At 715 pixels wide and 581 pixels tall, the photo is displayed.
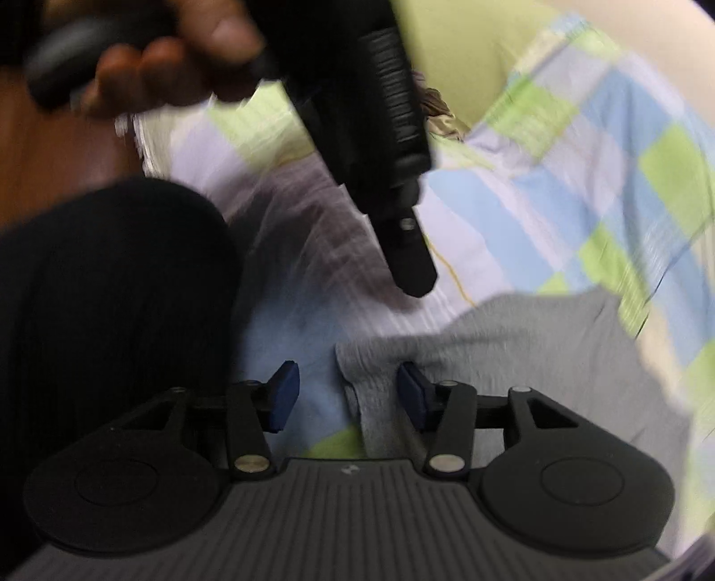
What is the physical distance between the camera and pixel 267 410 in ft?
0.28

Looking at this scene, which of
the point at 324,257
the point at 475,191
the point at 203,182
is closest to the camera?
the point at 324,257

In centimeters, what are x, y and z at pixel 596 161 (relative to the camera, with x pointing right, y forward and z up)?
(44.2, 44.7, 22.2)

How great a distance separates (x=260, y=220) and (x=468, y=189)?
23.8 cm

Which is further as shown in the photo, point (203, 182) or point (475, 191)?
point (475, 191)

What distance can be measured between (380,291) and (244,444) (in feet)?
0.42

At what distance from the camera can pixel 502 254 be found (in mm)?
291

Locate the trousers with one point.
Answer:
[514, 358]

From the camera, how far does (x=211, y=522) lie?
0.04 m

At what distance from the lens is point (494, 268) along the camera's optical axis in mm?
262

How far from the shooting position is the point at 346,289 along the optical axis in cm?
18.1

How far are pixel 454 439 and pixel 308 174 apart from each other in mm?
199

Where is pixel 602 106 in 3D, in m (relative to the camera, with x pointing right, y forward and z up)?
(0.468, 0.418, 0.332)

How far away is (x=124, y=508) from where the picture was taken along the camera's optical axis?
1.48 inches

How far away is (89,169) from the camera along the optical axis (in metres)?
0.78

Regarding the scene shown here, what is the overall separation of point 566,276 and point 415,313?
294 millimetres

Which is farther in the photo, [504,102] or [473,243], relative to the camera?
[504,102]

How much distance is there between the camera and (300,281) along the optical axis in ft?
0.62
